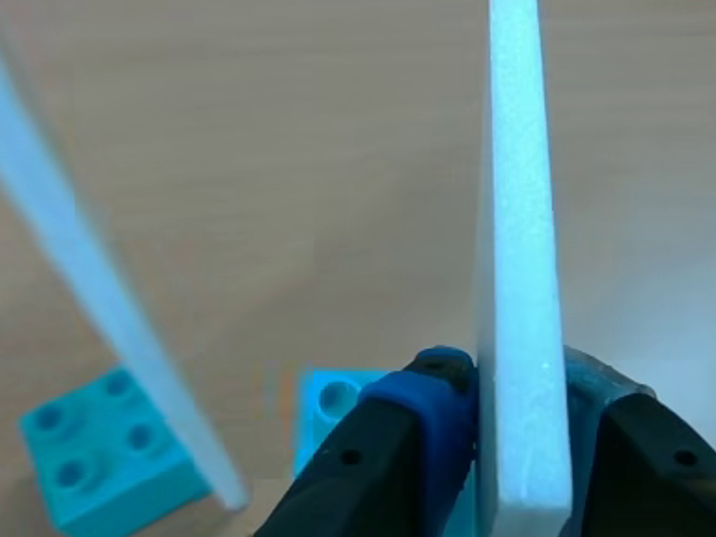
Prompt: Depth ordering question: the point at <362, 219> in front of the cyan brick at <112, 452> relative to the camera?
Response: No.

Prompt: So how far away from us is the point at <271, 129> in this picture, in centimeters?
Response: 26.6cm.

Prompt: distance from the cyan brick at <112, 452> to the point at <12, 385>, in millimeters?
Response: 56mm.

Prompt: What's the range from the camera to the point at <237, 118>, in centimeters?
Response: 27.1cm.

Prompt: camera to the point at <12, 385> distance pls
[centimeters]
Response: 20.6cm.

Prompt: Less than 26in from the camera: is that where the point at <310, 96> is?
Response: Yes.

